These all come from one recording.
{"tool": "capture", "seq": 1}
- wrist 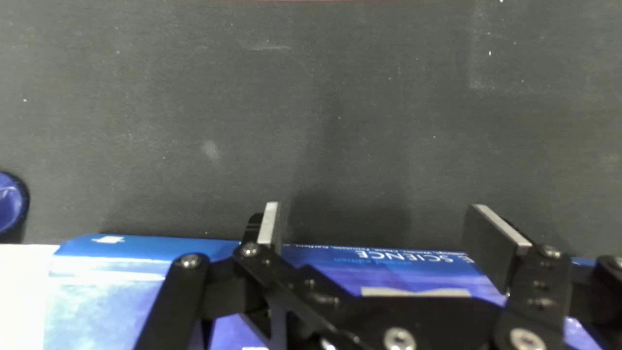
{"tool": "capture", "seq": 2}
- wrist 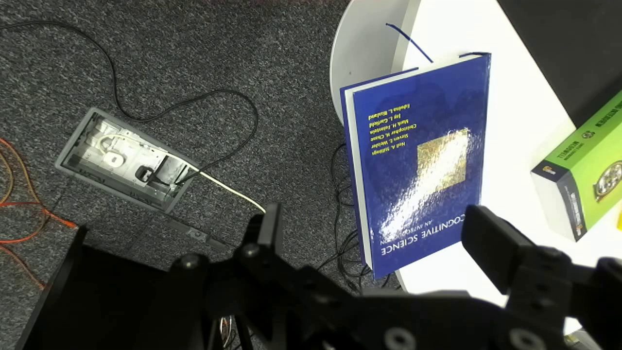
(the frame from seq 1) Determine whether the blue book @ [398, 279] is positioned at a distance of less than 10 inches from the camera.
yes
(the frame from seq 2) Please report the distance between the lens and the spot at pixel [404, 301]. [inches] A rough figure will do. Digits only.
4
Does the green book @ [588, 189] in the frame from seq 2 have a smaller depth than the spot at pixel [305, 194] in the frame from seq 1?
no
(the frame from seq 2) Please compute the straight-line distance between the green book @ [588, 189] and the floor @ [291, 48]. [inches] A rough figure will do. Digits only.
31
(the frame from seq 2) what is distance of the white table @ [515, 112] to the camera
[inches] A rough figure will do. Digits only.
20
